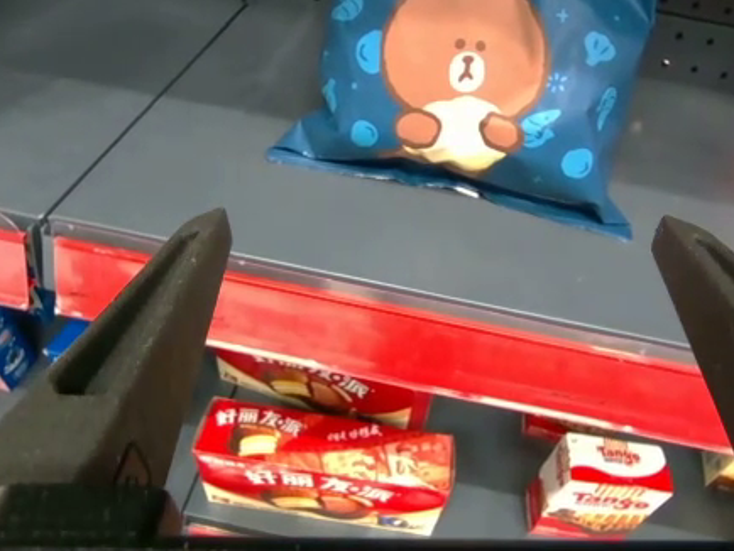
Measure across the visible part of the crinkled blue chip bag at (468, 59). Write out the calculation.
Actual size ≈ 17.1 cm
Edge pixels: (327, 35), (634, 87)
Apparent size = √((634 − 327)² + (87 − 35)²) = 311 px
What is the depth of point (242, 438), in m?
0.502
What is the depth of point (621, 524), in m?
0.558
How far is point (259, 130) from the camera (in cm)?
34.1
